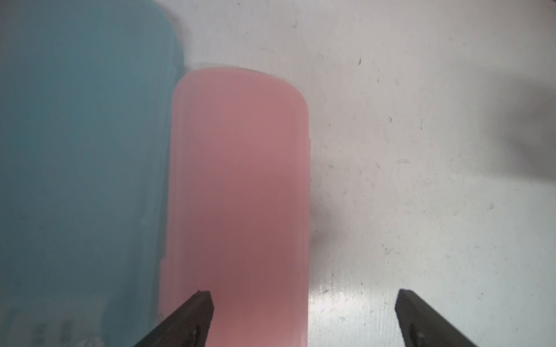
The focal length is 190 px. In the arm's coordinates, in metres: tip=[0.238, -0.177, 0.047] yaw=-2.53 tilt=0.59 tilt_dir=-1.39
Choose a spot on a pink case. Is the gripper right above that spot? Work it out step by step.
Pink case: at (238, 233)
Where the gripper would land: (282, 272)
Gap right in the image: about -0.027 m
Gap up in the image: about 0.024 m
Image right, in the arm's axes = (cos(yaw), sin(yaw)) = (cos(-2.53), sin(-2.53)) = (-0.819, -0.574)
Image up, in the arm's axes = (-sin(yaw), cos(yaw)) = (0.574, -0.819)
Move = gap right * image right + gap up * image up = -0.027 * (-0.819, -0.574) + 0.024 * (0.574, -0.819) = (0.036, -0.004) m
Target = tip + move = (0.238, -0.177) + (0.036, -0.004) = (0.274, -0.181) m
Distance to move = sqrt(0.036^2 + (-0.004)^2) = 0.036 m
Lined up (within 0.02 m)? 0.036 >= 0.02, so no
